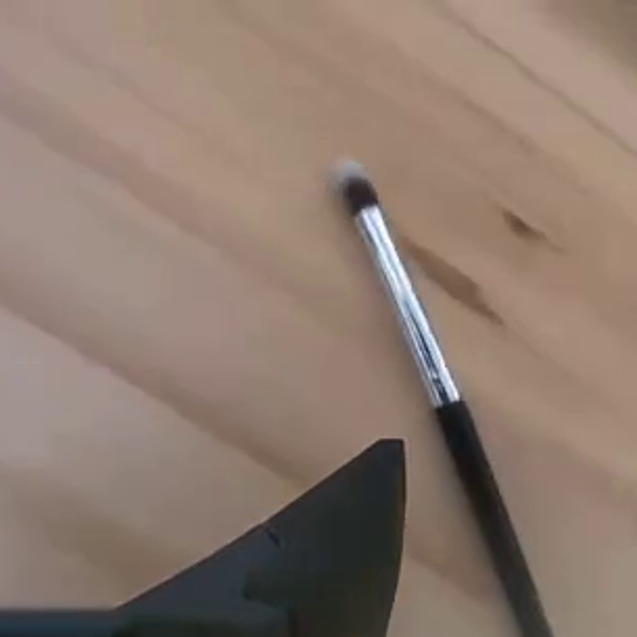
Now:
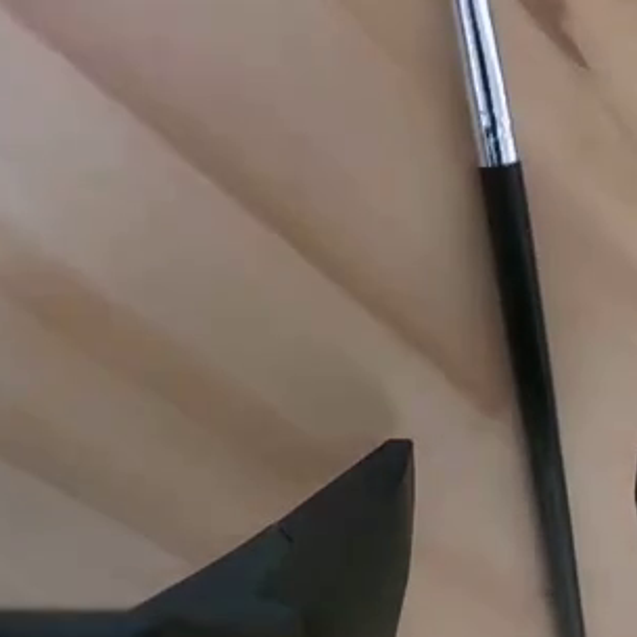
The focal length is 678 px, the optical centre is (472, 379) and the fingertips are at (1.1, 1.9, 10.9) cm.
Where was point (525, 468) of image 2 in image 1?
[509, 620]
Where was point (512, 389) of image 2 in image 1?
[491, 571]
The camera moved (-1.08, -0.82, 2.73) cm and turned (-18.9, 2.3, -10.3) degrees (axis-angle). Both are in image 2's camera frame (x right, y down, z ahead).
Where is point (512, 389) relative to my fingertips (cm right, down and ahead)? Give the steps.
In image 1: (491, 571)
Lens distortion: small
With the camera's turn undone = (491, 571) rotated by (18.9, -2.3, 10.3) degrees = (450, 341)
Disparity in x = 450 - 512 = -62 px
Pixels from centre = 450 - 472 = -22 px
Depth = (focal length * move right - pixels from centre * move ahead) / disparity = (678 * (-1.08) - (-22) * 2.73) / (-62) = (-732.24 - (-60.06)) / (-62) = -672.18 / (-62) = 10.8 cm
Right of the camera = (x - centre x) * depth / focal length = (512 - 472) * 10.8 / 678 = 0.6 cm
Down from the camera = (y - centre y) * depth / focal length = (389 - 379) * 10.8 / 678 = 0.2 cm
Offset = (right, down, depth) - fingertips = (0.6, 0.2, 10.8) - (1.1, 1.9, 10.9) = (-0.5, -1.7, -0.1) cm
Would the fingertips close on that exact spot? maybe
